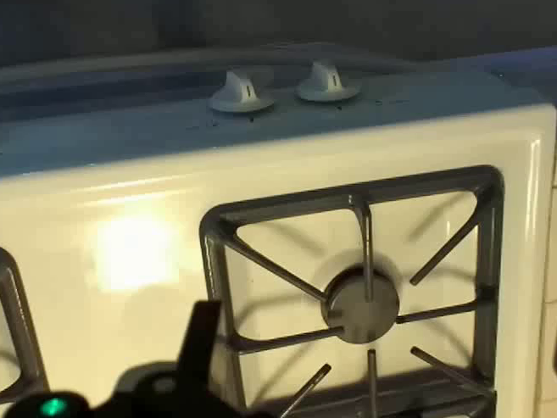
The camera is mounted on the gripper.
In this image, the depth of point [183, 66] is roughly 65.0 cm.
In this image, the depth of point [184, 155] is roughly 47.9 cm.
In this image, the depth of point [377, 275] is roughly 54.6 cm.
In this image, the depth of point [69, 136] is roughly 51.1 cm.
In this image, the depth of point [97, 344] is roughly 51.3 cm.
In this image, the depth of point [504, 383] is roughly 59.8 cm.
